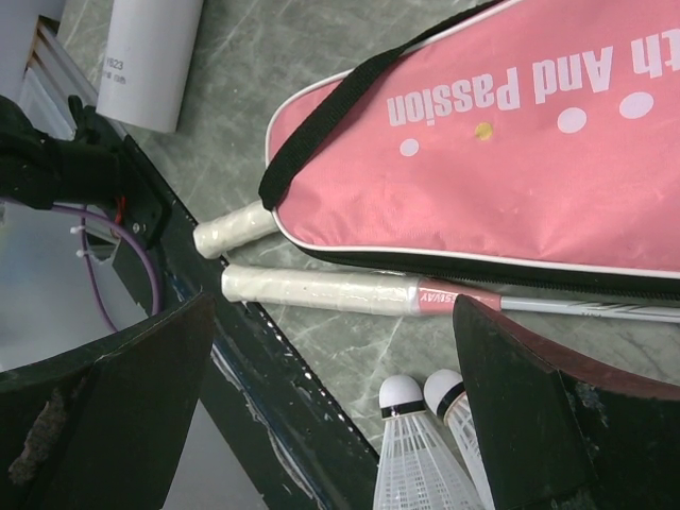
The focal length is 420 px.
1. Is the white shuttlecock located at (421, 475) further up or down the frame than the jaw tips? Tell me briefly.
The white shuttlecock located at (421, 475) is further down in the frame.
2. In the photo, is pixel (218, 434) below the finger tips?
Yes.
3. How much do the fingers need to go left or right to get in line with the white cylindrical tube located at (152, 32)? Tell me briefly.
Around 150 millimeters to the left.
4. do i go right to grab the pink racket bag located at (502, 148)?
yes
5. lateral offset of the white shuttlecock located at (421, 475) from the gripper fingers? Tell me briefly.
Just about 44 millimeters to the right.
